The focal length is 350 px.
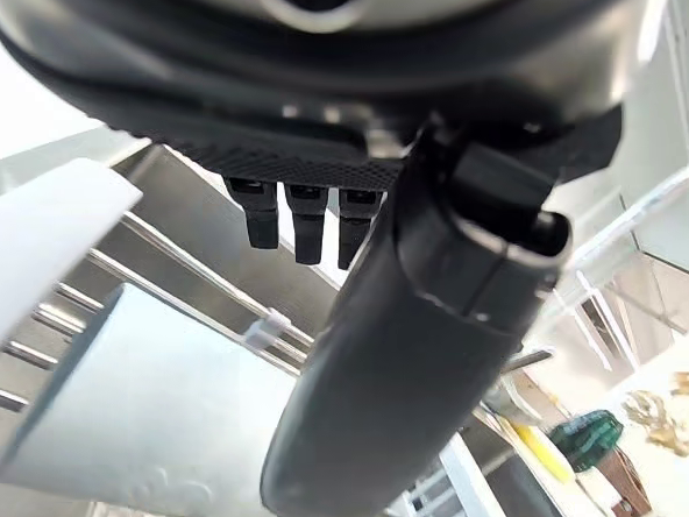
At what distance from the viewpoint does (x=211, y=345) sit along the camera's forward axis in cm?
16.0

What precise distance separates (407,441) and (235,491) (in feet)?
0.318

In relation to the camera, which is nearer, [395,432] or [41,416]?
[395,432]

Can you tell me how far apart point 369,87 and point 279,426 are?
0.071 meters

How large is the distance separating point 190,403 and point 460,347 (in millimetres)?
118

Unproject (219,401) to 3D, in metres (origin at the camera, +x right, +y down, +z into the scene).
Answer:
(-0.051, 0.058, 0.145)

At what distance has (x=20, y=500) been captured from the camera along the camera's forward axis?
135mm

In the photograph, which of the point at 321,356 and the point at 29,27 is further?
the point at 321,356

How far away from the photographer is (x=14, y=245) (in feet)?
0.390

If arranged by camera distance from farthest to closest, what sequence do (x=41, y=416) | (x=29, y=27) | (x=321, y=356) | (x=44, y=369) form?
1. (x=44, y=369)
2. (x=41, y=416)
3. (x=321, y=356)
4. (x=29, y=27)

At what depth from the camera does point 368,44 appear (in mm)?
49

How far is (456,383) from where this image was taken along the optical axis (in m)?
0.062

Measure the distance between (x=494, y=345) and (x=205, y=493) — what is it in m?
0.123

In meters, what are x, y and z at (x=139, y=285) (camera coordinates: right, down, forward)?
(-0.124, 0.017, 0.222)

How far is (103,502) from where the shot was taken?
0.409ft

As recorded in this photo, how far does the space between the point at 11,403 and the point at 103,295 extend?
0.229 ft

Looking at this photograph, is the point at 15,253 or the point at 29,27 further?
the point at 15,253

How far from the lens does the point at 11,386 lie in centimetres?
16.4

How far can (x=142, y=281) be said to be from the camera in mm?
224

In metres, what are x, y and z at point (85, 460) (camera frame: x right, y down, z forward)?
(-0.080, 0.063, 0.112)

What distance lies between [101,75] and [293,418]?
0.069 metres

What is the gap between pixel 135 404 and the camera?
4.93 inches

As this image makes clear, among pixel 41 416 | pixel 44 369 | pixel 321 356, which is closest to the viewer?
pixel 321 356
